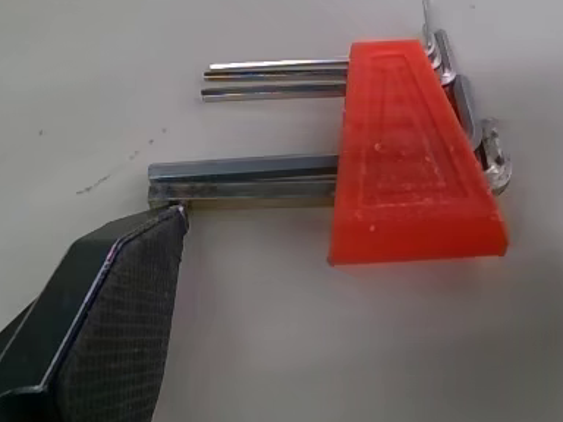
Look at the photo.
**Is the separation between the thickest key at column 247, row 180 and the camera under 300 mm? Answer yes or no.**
yes

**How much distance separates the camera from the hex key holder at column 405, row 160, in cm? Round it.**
10 cm

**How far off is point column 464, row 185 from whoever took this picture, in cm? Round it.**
9 cm

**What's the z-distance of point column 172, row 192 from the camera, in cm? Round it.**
11 cm

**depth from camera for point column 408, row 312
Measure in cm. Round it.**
10 cm

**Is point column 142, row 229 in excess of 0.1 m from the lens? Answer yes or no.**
no

